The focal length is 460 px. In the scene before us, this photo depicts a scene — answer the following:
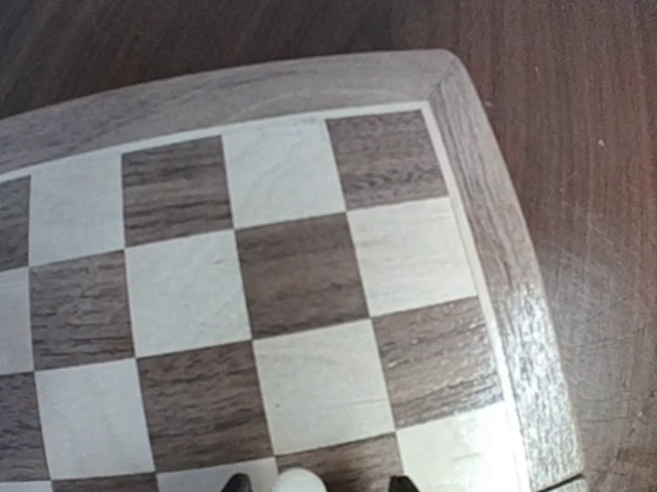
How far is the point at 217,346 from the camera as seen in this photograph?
11.1cm

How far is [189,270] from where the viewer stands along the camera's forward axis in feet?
0.382

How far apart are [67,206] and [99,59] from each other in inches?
3.19

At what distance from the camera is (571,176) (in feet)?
0.545

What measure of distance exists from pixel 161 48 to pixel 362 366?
0.144 metres

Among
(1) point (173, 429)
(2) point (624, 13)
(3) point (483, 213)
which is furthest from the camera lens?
(2) point (624, 13)

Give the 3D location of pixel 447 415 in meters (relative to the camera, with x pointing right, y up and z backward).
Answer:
(0.031, -0.044, -0.111)

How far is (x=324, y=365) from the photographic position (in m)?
0.112

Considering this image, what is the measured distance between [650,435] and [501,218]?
4.28 inches

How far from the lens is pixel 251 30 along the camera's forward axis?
0.173 meters

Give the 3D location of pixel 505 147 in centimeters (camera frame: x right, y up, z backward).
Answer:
(6.8, 3.8, -16.7)

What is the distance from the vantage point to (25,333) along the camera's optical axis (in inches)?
4.19

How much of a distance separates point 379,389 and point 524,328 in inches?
1.77

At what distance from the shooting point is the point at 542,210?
160 millimetres

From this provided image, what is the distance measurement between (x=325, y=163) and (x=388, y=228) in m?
0.025

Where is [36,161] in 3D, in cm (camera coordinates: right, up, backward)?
(-9.0, 2.7, -12.2)

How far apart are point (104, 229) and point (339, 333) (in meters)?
0.070

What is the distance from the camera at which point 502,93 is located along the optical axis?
0.175 metres

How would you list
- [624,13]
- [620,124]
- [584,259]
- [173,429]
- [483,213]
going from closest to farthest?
[173,429], [483,213], [584,259], [620,124], [624,13]

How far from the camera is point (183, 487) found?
10.0cm

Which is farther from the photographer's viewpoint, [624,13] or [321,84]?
[624,13]

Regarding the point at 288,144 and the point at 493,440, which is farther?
the point at 288,144
